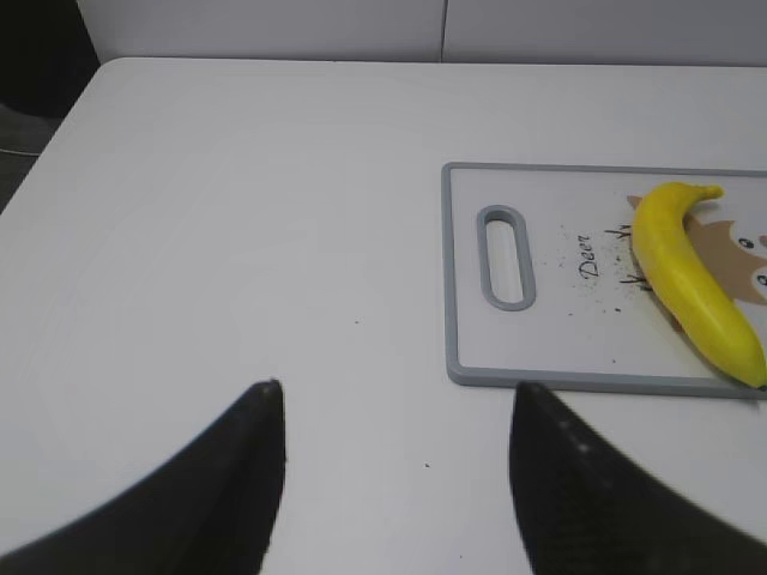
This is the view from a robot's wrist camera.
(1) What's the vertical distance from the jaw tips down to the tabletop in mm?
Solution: To bring its tips level with the tabletop, the hand must descend 233 mm.
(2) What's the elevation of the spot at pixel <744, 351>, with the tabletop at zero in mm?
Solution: The spot at pixel <744, 351> is 36 mm above the tabletop.
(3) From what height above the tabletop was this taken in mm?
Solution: The lens's height over the tabletop is 345 mm.
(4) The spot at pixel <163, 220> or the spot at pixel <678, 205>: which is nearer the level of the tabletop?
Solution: Of the spot at pixel <163, 220> and the spot at pixel <678, 205>, the spot at pixel <163, 220> is lower.
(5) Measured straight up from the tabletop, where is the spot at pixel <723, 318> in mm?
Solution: The spot at pixel <723, 318> is 39 mm above the tabletop.
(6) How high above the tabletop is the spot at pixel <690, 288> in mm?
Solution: Relative to the tabletop, the height of the spot at pixel <690, 288> is 38 mm.
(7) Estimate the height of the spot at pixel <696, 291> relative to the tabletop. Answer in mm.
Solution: The spot at pixel <696, 291> is 39 mm above the tabletop.
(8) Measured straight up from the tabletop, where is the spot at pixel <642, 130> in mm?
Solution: The spot at pixel <642, 130> is 0 mm above the tabletop.
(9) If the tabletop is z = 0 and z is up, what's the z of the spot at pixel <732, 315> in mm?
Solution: Relative to the tabletop, the height of the spot at pixel <732, 315> is 40 mm.
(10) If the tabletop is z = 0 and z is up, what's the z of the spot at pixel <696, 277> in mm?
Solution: Measured up from the tabletop, the spot at pixel <696, 277> is at 40 mm.
